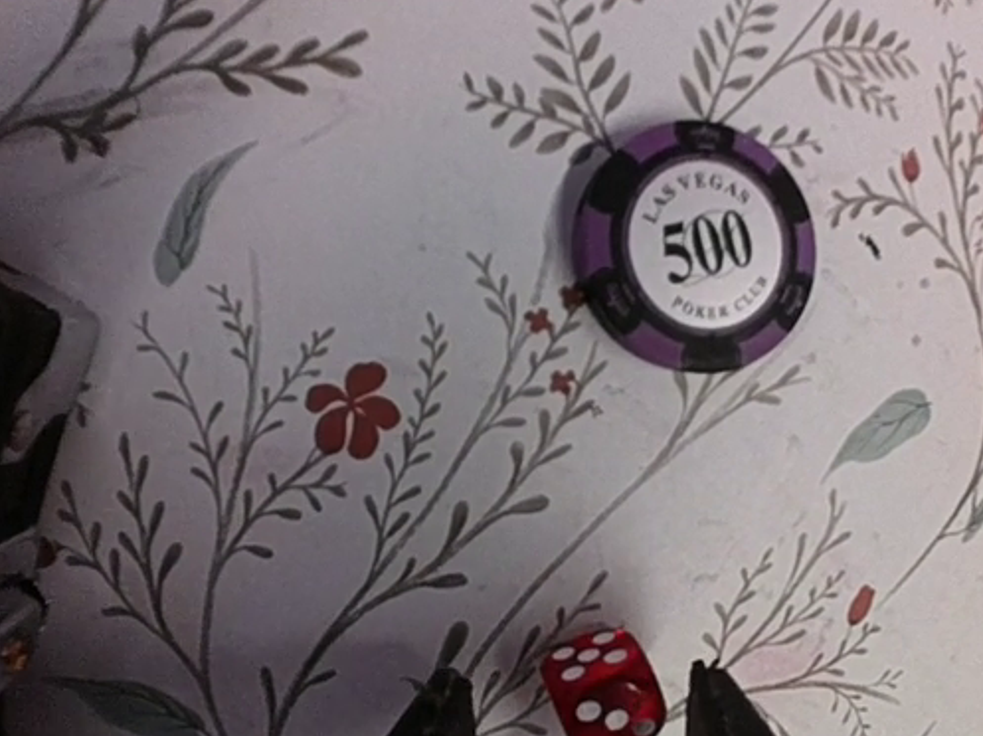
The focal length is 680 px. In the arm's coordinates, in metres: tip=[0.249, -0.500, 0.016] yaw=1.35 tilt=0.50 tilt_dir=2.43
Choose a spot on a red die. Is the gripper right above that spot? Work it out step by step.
Red die: at (600, 681)
Where the gripper would land: (582, 697)
Offset right in the image ≈ 0.002 m
Offset up in the image ≈ 0.005 m
Image right, in the arm's axes = (cos(yaw), sin(yaw)) = (cos(1.35), sin(1.35)) = (0.219, 0.976)
Image up, in the arm's axes = (-sin(yaw), cos(yaw)) = (-0.976, 0.219)
Move = offset right * image right + offset up * image up = 0.002 * (0.219, 0.976) + 0.005 * (-0.976, 0.219) = (-0.004, 0.003) m
New position = tip + move = (0.249, -0.500) + (-0.004, 0.003) = (0.245, -0.497) m
Distance to move = sqrt((-0.004)^2 + 0.003^2) = 0.005 m
Lined up (within 0.02 m)? 0.005 < 0.02, so yes
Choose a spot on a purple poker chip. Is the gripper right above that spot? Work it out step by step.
Purple poker chip: at (693, 232)
Where the gripper would land: (582, 697)
Offset right in the image ≈ 0.018 m
Offset up in the image ≈ 0.071 m
Image right, in the arm's axes = (cos(yaw), sin(yaw)) = (cos(1.35), sin(1.35)) = (0.219, 0.976)
Image up, in the arm's axes = (-sin(yaw), cos(yaw)) = (-0.976, 0.219)
Move = offset right * image right + offset up * image up = 0.018 * (0.219, 0.976) + 0.071 * (-0.976, 0.219) = (-0.065, 0.033) m
New position = tip + move = (0.249, -0.500) + (-0.065, 0.033) = (0.184, -0.467) m
Distance to move = sqrt((-0.065)^2 + 0.033^2) = 0.073 m
Lined up (within 0.02 m)? 0.073 >= 0.02, so no
